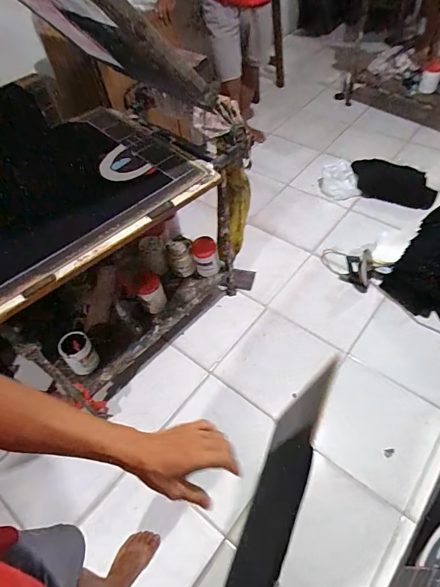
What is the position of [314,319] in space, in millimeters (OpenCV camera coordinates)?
(449, 124, 1761)

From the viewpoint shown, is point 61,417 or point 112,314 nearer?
point 61,417

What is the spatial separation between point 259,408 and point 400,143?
2.082 metres

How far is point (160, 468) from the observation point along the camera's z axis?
1.475 feet

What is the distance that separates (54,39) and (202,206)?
48.27 inches

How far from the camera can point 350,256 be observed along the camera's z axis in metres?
1.779

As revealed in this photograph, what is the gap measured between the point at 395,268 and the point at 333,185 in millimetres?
723

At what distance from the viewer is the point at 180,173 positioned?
113.6 cm

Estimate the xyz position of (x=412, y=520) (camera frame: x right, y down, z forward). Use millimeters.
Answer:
(611, 721, 1184)

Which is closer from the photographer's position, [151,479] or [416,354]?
[151,479]

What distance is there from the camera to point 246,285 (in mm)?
1848

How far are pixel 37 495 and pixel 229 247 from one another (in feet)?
3.822

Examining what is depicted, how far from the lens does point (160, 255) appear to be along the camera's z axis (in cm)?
159.1

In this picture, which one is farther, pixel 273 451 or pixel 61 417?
pixel 273 451

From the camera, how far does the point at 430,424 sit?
135.9 cm

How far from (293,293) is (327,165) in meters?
0.957

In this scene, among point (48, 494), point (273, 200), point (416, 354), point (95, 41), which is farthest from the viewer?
point (273, 200)

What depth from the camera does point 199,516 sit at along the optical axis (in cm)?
122.1

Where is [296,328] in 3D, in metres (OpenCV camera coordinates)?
(0.339, 0.153, 1.640)

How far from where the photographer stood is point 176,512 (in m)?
1.238

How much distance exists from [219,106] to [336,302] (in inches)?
40.60

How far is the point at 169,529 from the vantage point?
121.1 cm

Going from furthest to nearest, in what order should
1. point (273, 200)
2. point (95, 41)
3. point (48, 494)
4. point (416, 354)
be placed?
point (273, 200), point (416, 354), point (48, 494), point (95, 41)
